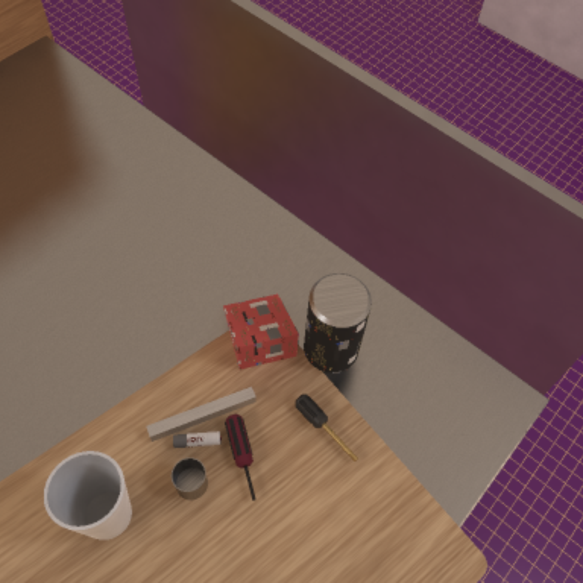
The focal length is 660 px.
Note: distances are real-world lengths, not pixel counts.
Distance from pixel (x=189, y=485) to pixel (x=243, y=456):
64 mm
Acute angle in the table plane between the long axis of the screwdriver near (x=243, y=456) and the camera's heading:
19°
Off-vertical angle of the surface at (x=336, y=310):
90°
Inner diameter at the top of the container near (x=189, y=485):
33 mm
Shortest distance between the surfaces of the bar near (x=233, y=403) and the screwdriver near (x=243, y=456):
9 mm
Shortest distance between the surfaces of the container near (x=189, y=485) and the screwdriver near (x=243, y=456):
32 mm
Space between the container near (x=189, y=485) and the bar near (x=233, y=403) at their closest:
43 mm
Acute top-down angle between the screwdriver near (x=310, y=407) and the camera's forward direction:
44°
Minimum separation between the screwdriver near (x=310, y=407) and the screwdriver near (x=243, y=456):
59 mm
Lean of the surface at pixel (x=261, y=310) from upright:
57°
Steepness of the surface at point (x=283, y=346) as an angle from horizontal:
90°
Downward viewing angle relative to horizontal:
59°
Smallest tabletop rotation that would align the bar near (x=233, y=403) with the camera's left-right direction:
23°
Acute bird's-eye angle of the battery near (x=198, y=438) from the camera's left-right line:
5°
